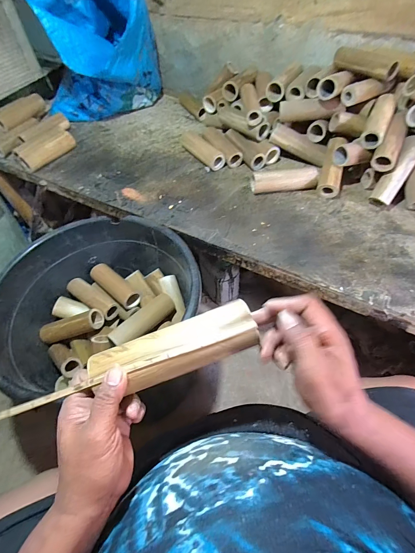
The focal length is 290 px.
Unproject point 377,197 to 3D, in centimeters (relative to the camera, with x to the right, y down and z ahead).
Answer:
(44.4, -20.7, 75.8)

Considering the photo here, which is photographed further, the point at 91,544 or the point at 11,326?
the point at 11,326

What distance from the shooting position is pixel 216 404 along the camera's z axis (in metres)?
1.00

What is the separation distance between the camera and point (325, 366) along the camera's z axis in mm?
259

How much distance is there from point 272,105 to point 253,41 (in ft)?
0.92

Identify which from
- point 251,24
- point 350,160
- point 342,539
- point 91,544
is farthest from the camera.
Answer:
point 251,24

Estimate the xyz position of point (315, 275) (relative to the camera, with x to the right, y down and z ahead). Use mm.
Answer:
(240, -2, 643)

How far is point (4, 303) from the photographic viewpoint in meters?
0.69

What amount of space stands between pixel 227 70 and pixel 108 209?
670 millimetres

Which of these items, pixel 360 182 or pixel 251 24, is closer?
pixel 360 182

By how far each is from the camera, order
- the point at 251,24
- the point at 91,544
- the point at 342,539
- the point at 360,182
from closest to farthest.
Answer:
the point at 342,539 → the point at 91,544 → the point at 360,182 → the point at 251,24

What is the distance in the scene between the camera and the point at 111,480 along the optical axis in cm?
25.2

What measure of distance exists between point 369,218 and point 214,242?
0.42m

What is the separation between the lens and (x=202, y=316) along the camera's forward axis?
313 millimetres

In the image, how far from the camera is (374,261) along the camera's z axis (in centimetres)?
66.6

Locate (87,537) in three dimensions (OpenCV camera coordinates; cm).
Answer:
(-10.5, 22.9, 25.4)

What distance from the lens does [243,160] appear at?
899 millimetres

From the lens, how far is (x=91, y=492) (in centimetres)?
24.4

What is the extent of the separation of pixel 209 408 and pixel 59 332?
54.2cm

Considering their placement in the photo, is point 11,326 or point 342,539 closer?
point 342,539

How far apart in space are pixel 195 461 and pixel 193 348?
4.42 inches

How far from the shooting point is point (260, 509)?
0.24 meters

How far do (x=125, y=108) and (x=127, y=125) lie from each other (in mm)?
78
